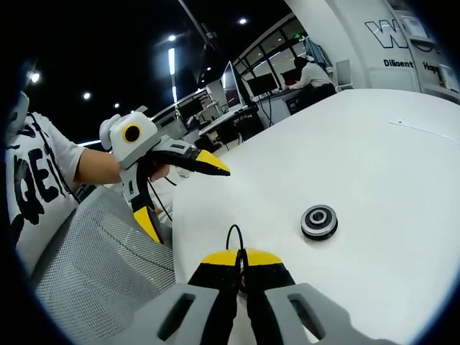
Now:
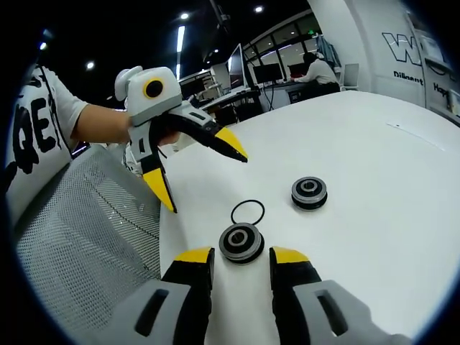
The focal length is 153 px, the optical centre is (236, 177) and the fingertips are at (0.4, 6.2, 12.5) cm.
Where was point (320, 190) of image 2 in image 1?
[330, 219]
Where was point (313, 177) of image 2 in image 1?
[322, 205]
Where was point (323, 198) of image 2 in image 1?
[333, 227]
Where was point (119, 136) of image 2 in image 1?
[116, 177]
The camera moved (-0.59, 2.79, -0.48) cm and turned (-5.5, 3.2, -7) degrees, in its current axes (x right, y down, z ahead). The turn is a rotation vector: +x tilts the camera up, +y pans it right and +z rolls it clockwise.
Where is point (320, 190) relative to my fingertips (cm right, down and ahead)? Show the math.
Same point in image 1: (330, 219)
Lens distortion: too large to triangulate
Depth by eye ≈ 14.9 cm
Right of the camera ≈ 9.1 cm
Down from the camera ≈ 1.4 cm
From the fingertips = (right, down, depth) - fingertips = (9.1, 1.4, 14.9) - (0.4, 6.2, 12.5) = (8.7, -4.8, 2.4) cm
Would the fingertips close on that exact spot? no
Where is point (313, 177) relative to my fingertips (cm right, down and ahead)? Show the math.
Same point in image 1: (322, 205)
Lens distortion: too large to triangulate
Depth by eye ≈ 16.7 cm
Right of the camera ≈ 9.2 cm
Down from the camera ≈ 0.0 cm
From the fingertips = (right, down, depth) - fingertips = (9.2, 0.0, 16.7) - (0.4, 6.2, 12.5) = (8.8, -6.2, 4.2) cm
Would the fingertips close on that exact spot? no
